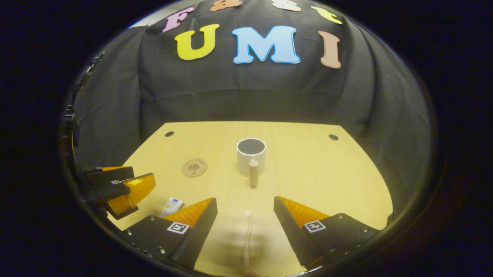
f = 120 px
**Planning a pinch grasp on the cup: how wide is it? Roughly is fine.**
3 inches

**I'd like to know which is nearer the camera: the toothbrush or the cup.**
The toothbrush

